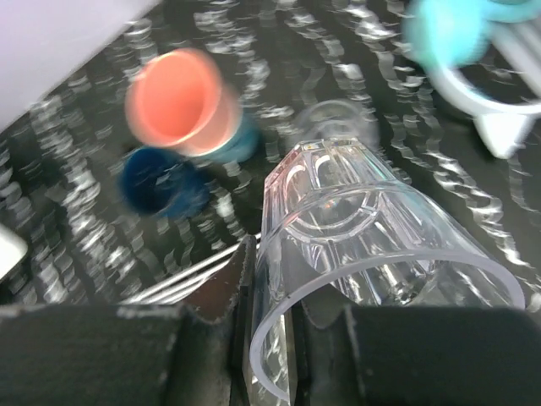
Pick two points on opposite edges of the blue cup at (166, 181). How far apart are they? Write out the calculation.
Actual size ≈ 10.5 cm
Edge pixels: (120, 179), (205, 184)
Size in pixels = √((205 − 120)² + (184 − 179)²) = 85 px
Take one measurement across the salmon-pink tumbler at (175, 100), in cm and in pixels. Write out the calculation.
Actual size ≈ 11.5 cm
Edge pixels: (149, 61), (215, 160)
Size in pixels = √((215 − 149)² + (160 − 61)²) = 119 px
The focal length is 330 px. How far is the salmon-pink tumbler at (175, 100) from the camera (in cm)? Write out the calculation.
Distance from the camera = focal length × actual size / size in pixels = 330 × 11.5 / 119 = 31.9 cm
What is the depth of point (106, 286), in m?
0.494
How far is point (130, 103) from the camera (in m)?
0.509
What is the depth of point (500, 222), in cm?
36.3
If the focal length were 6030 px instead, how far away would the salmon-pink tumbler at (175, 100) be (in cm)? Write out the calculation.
Distance from the camera = focal length × actual size / size in pixels = 6030 × 11.5 / 119 = 582.7 cm
